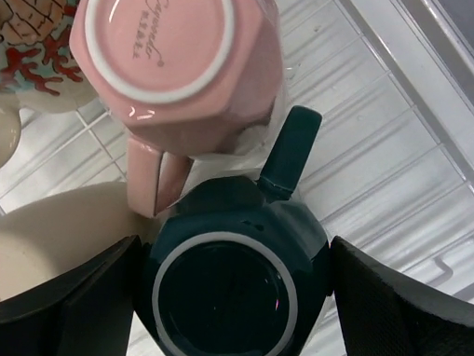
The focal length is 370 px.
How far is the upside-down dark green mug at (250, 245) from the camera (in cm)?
12.5
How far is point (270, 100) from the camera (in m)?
0.139
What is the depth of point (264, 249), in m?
0.112
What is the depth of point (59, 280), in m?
0.098
